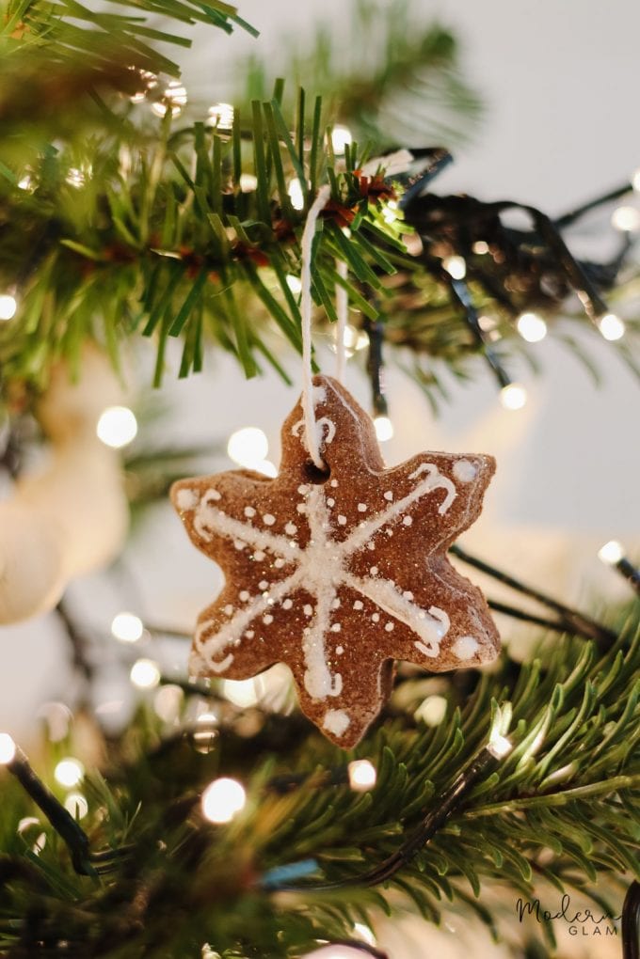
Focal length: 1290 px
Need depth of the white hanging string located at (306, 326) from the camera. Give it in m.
0.261
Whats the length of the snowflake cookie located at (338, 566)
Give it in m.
0.076
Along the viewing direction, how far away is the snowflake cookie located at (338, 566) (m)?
0.267
